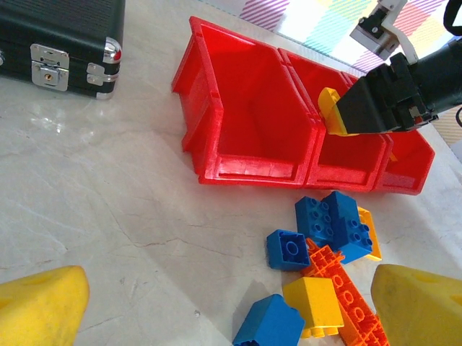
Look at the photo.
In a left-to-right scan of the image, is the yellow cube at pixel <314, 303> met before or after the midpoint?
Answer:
after
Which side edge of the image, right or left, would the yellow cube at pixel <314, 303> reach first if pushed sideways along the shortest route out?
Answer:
right
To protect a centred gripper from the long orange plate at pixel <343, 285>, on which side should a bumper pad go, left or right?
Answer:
right
